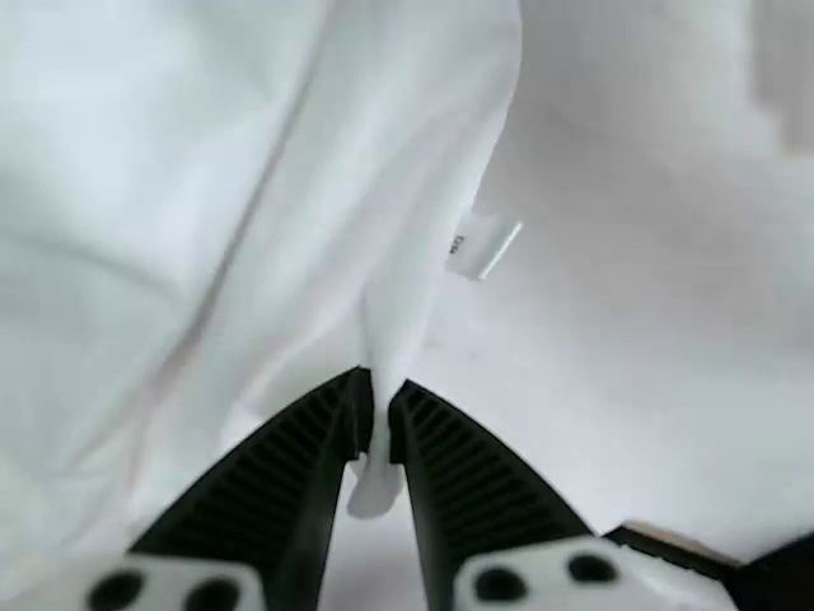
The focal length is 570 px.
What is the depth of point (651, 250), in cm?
18.3
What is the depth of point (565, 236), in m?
0.18
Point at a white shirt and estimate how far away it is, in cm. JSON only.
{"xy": [191, 191], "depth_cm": 15.8}
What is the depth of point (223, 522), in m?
0.08
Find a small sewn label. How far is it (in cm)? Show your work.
Location: (485, 243)
Edge pixels: (467, 278), (495, 215)
Span in pixels = √((495 - 467)² + (278 - 215)²) = 69 px
True span ≈ 2.2 cm
Depth = focal length · true span / span in pixels = 570 · 2.2 / 69 = 18.2 cm
